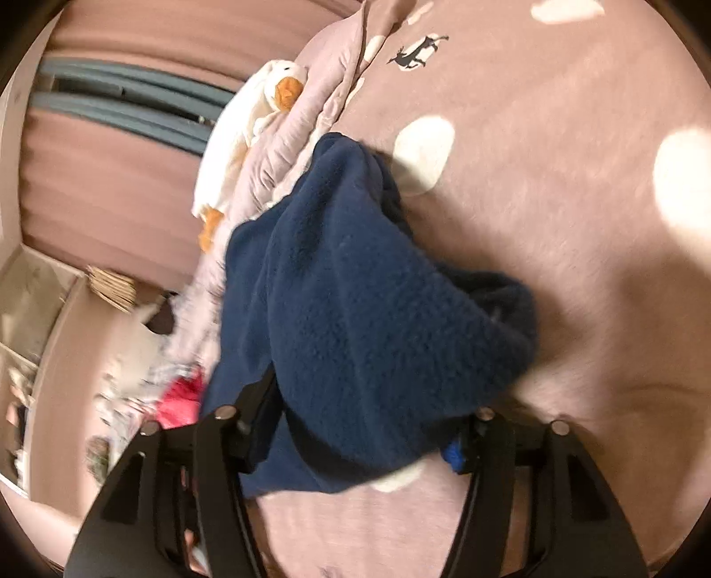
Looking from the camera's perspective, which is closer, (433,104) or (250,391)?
(250,391)

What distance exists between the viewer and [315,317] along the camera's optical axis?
0.093 metres

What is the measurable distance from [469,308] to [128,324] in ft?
6.948

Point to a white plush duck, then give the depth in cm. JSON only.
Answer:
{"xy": [249, 129], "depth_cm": 60.5}

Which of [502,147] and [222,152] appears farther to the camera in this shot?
[222,152]

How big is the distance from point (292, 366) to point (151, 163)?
5.254 feet

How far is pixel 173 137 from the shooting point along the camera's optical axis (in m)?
0.976

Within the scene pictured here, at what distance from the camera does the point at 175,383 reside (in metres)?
0.775

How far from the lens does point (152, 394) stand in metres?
0.935

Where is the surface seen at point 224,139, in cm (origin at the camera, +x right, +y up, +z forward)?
(-37.8, 43.3, 62.5)

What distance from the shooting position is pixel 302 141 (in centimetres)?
48.6

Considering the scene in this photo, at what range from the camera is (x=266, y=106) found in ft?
1.969

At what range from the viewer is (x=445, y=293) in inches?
2.94

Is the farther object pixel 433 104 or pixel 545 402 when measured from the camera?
pixel 433 104

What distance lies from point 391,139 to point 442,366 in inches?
8.22

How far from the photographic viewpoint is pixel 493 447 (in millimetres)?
58

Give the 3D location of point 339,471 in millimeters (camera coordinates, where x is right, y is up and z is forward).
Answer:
(-7, -72, 92)

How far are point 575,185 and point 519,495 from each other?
123 mm
